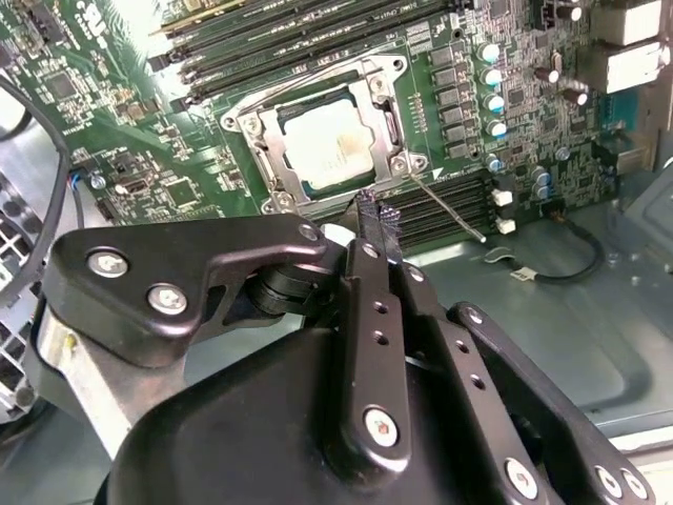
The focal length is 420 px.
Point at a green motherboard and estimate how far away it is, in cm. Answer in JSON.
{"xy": [174, 97], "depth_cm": 21.8}
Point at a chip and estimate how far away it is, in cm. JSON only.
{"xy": [59, 83], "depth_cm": 21.2}
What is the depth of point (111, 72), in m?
0.210
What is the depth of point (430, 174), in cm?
24.7
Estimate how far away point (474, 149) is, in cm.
23.9
